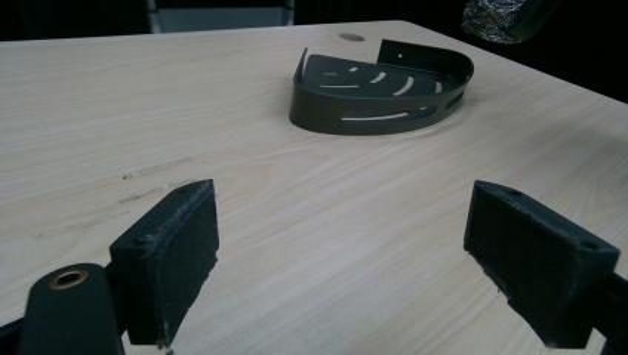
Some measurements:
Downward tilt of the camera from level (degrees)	40
